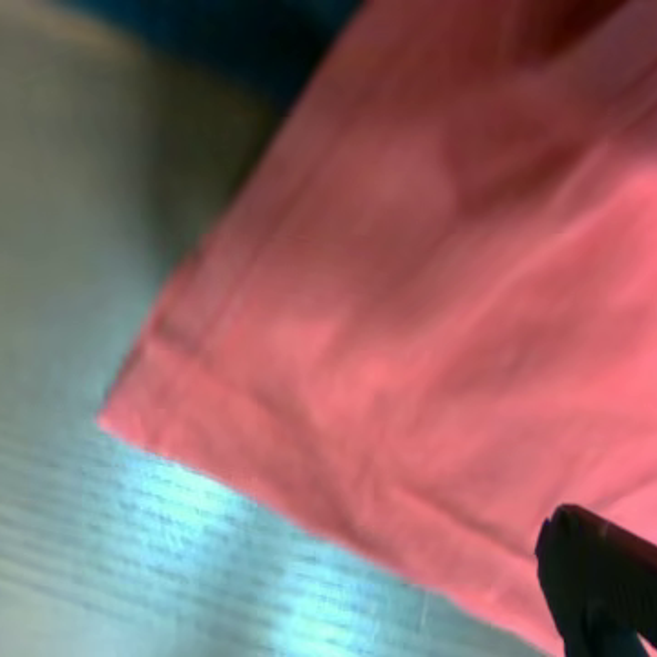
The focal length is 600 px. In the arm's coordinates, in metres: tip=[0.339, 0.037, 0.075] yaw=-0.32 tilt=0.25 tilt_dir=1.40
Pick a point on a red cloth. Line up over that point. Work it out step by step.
Red cloth: pixel (482, 331)
Going straight down, the gripper lands at: (269, 378)
Gap right in the image: about 0.063 m
Gap up in the image: about 0.017 m
Image right, in the arm's axes = (cos(yaw), sin(yaw)) = (cos(-0.32), sin(-0.32)) = (0.949, -0.315)
Image up, in the arm's axes = (-sin(yaw), cos(yaw)) = (0.315, 0.949)
Move = gap right * image right + gap up * image up = 0.063 * (0.949, -0.315) + 0.017 * (0.315, 0.949) = (0.065, -0.004) m
New position = tip + move = (0.339, 0.037) + (0.065, -0.004) = (0.404, 0.033) m
Length of the move = sqrt(0.065^2 + (-0.004)^2) = 0.065 m
Lined up before moving (within 0.02 m)? 0.065 >= 0.02, so no
